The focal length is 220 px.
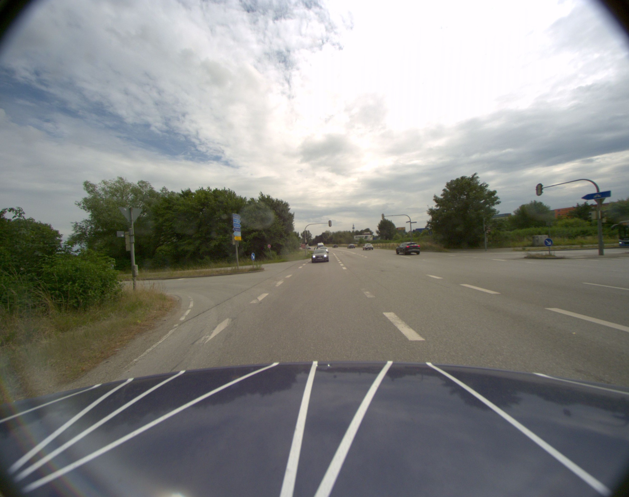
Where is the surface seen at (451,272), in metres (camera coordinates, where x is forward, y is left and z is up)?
(10.96, -6.71, -1.08)

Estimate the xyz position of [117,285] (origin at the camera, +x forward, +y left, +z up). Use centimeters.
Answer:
(715, 643, -113)

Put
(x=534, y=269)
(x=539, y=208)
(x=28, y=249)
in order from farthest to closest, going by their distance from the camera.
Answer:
(x=539, y=208), (x=534, y=269), (x=28, y=249)

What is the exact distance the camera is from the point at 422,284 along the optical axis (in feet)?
28.1

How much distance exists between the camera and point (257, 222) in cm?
3218

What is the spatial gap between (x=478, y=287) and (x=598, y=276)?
5729 millimetres

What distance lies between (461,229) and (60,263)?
35.1 m

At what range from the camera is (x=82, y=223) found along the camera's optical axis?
28906 mm

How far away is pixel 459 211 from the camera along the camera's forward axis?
30075mm

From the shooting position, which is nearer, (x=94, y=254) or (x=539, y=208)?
(x=94, y=254)

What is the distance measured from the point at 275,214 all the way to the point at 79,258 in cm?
2816

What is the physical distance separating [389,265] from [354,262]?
4.35m

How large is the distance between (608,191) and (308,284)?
70.3ft

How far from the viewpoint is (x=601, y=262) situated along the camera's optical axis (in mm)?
12130

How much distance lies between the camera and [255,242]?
3289cm

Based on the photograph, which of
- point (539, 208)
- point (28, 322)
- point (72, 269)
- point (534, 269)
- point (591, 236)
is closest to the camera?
point (28, 322)

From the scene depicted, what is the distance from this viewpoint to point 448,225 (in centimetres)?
3351

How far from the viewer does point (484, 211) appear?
28.4m

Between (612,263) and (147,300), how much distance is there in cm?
2185

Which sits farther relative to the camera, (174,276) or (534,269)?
(174,276)

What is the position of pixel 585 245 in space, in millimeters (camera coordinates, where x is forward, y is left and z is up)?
(26634, -32489, 684)

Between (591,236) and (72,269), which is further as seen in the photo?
(591,236)

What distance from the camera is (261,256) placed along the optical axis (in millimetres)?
32050
